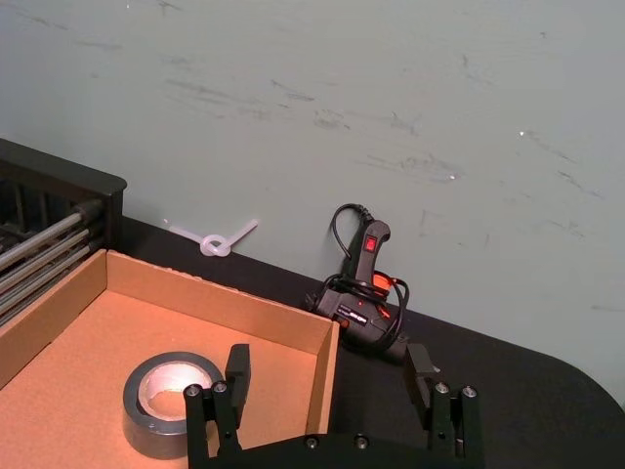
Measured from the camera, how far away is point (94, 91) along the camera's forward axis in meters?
0.364

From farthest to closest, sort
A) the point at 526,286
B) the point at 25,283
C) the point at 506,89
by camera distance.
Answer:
the point at 526,286
the point at 506,89
the point at 25,283

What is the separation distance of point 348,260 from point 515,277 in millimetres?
162

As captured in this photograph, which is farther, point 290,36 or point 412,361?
point 290,36

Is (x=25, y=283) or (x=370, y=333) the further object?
(x=370, y=333)

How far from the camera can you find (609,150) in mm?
301

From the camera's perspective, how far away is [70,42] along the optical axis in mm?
347

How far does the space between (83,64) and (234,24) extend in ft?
0.514

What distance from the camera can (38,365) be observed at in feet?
0.818

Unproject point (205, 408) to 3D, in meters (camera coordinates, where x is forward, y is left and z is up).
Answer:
(0.151, 0.043, -0.067)

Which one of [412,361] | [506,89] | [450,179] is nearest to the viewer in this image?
[412,361]

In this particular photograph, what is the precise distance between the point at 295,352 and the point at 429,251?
0.527 ft

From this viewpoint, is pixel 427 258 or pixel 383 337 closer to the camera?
pixel 383 337

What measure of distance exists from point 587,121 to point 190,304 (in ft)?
1.133

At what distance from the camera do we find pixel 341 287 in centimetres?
33.0

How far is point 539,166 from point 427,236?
110mm

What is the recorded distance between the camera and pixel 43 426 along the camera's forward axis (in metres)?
0.220

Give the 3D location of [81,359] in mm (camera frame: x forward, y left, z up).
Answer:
(262, 160, -82)

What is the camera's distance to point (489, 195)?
0.336m

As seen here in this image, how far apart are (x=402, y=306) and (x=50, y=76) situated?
394 mm

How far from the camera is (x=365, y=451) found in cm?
12.5

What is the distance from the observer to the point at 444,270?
1.244ft

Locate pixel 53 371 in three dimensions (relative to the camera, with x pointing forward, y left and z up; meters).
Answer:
(0.249, 0.171, -0.086)
